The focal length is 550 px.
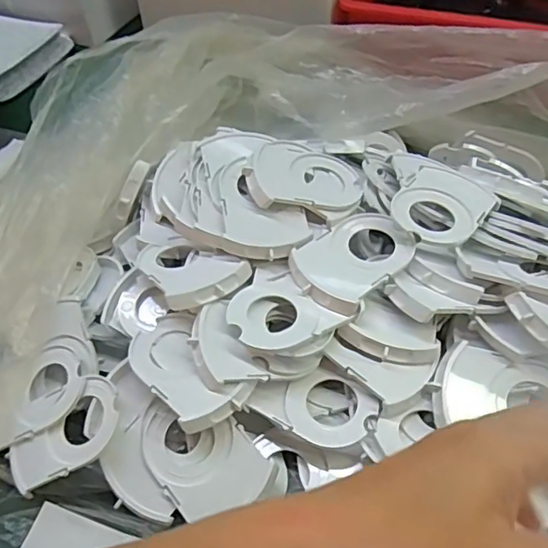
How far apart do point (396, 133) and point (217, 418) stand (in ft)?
1.12

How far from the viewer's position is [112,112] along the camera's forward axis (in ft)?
1.41

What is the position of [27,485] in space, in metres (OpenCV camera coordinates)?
(-0.143, 0.123, 0.319)

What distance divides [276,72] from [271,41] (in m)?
0.03

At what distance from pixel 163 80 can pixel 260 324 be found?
0.814 ft

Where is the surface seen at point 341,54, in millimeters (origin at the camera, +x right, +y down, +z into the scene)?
(62, -199, 506)

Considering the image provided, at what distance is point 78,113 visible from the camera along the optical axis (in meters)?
0.42

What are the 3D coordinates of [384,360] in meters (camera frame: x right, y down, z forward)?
(0.065, 0.051, 0.324)

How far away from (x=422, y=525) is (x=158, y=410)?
19.3 cm

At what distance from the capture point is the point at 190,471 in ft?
1.04

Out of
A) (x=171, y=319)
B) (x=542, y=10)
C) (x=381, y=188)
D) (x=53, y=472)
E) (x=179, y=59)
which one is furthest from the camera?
(x=542, y=10)

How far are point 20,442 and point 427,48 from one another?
0.41 meters

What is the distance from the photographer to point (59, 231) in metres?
0.39

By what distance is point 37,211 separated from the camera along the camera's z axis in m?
0.38

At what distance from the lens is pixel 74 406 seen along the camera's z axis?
1.095 ft

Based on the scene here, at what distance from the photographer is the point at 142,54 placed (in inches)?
18.12

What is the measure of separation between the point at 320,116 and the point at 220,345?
0.24 meters

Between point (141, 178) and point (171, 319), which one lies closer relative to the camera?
point (171, 319)

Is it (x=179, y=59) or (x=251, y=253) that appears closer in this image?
(x=251, y=253)

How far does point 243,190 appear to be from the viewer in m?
0.38

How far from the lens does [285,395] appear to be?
12.96 inches

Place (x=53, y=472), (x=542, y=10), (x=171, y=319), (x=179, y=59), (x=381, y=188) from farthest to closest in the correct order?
(x=542, y=10) > (x=179, y=59) > (x=381, y=188) > (x=171, y=319) > (x=53, y=472)

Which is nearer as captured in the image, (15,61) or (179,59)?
(179,59)
